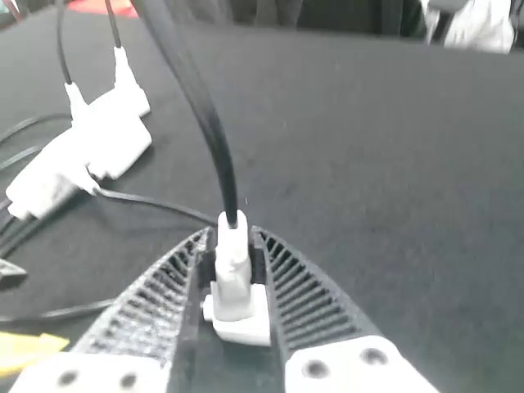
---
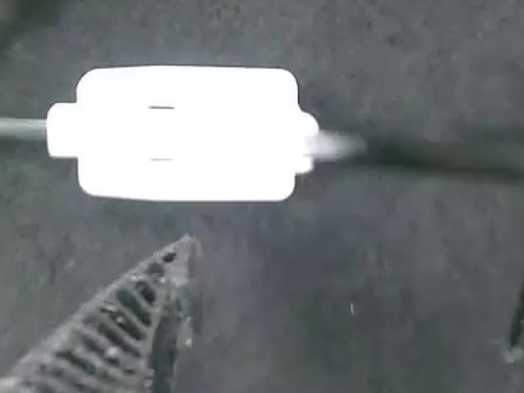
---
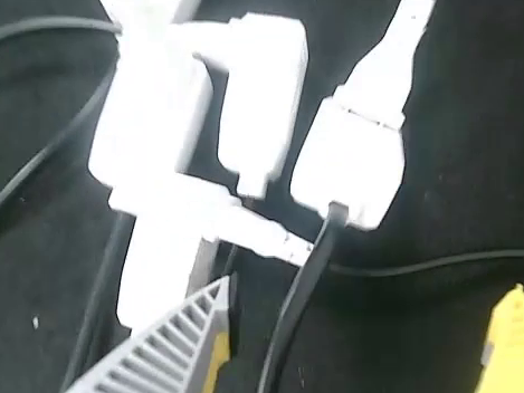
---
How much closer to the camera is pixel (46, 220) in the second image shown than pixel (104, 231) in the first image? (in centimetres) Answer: 9.6
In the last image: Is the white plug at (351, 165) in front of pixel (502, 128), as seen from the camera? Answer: Yep
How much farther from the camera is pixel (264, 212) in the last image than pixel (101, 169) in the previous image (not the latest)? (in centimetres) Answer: 4.2
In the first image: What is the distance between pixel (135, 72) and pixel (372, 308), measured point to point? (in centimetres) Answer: 35.8
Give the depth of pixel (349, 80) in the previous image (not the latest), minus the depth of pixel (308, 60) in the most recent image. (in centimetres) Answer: -2.9
